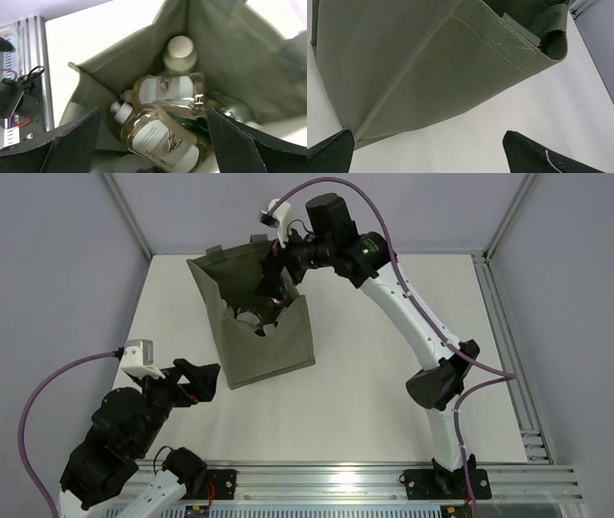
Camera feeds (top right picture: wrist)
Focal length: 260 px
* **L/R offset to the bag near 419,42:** 1.1 cm left
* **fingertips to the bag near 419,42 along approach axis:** 10.7 cm
